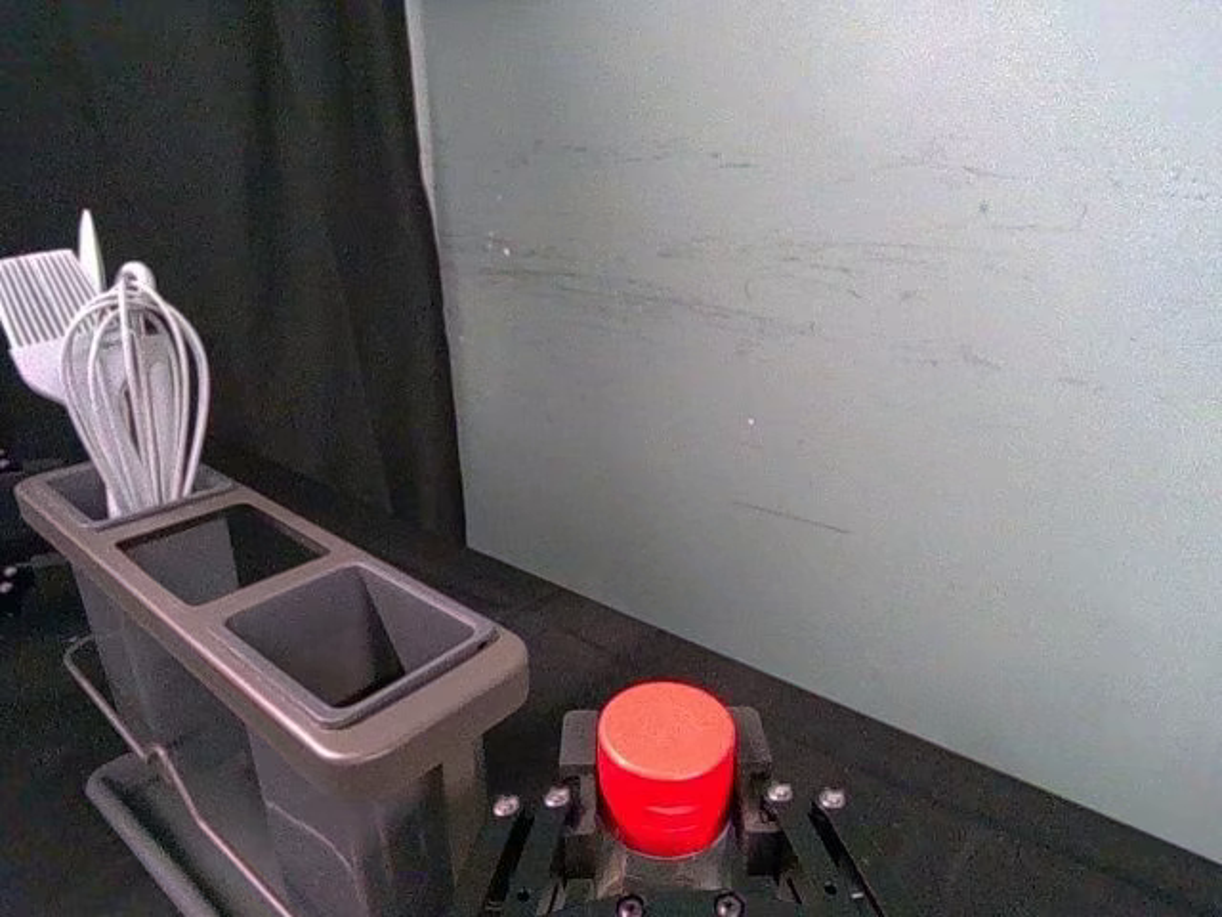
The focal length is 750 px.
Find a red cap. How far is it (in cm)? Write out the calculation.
Location: (663, 730)
Edges: (666, 682), (666, 854)
Span in pixels = 854 − 682 = 172 px
Physical span ≈ 3.0 cm
Depth = focal length × physical span ÷ span in pixels = 750 × 3.0 ÷ 172 = 13.1 cm
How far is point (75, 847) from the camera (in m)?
0.33
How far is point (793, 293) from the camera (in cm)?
69.0
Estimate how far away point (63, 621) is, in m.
0.48
